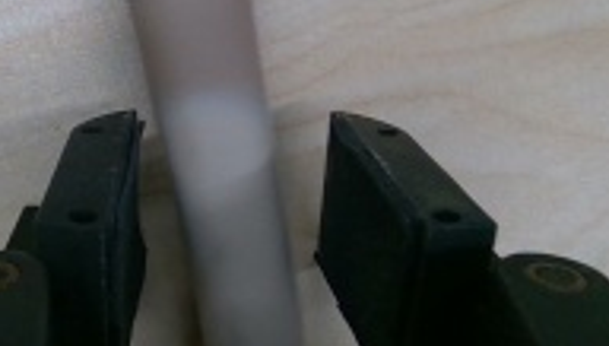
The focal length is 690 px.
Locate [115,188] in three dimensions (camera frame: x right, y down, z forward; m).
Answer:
(-0.022, 0.002, 0.076)

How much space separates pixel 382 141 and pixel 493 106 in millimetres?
37

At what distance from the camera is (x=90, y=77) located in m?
0.108

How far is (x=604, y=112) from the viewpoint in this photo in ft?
0.408

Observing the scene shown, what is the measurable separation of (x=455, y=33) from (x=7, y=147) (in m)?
0.076

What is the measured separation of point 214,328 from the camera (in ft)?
0.307

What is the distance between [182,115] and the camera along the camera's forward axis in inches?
3.56

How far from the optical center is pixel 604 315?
0.236 feet

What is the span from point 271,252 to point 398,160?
0.021 m

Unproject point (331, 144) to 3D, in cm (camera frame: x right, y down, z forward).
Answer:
(0.3, -0.4, 9.6)

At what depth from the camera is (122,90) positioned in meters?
0.109

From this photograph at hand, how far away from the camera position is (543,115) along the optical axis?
0.122 metres

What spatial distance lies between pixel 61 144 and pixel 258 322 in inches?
1.69

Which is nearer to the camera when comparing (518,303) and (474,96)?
(518,303)

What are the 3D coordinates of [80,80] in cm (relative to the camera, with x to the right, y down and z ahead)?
(-3.6, -1.5, 10.7)

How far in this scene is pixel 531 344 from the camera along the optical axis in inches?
2.66

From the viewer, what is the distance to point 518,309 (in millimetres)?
71

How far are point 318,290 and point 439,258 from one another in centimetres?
3.1

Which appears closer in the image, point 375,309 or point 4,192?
point 375,309

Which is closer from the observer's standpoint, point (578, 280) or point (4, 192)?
point (578, 280)

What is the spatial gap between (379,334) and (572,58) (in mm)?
65
